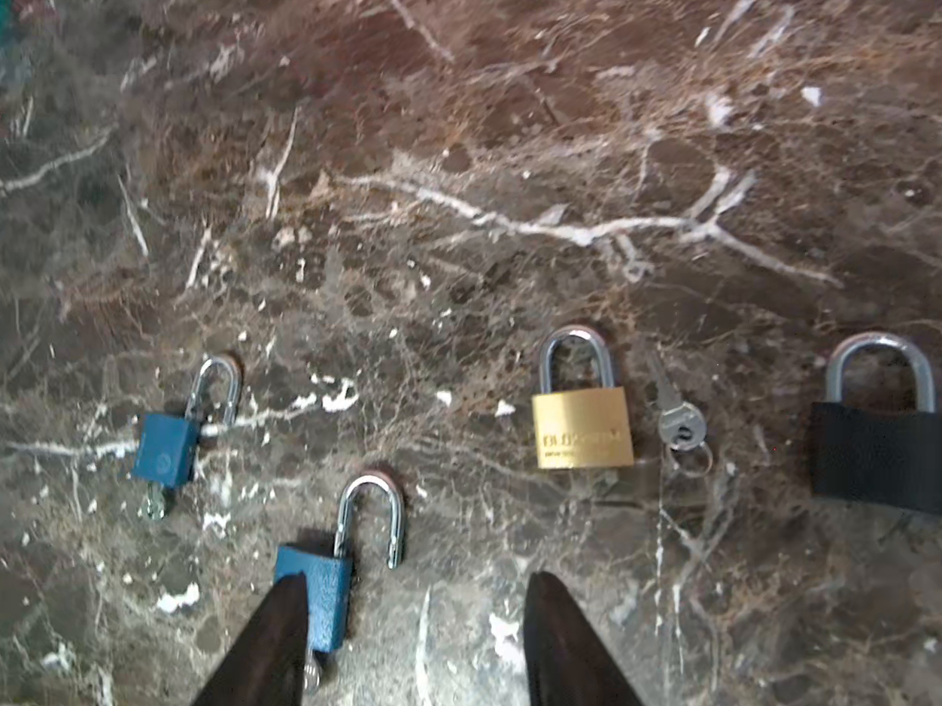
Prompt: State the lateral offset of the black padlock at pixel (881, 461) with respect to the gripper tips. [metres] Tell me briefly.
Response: Just about 0.143 m right.

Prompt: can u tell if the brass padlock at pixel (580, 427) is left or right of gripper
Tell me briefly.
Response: My answer: right.

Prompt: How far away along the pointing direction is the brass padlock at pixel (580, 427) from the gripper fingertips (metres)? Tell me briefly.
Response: Estimated 0.092 m.

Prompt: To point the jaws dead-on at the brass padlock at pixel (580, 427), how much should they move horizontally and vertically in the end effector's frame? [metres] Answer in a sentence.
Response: Go 0.067 m right and 0.037 m down.

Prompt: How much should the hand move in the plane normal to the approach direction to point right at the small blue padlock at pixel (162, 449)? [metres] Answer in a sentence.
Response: Move 0.137 m left and 0.107 m down.

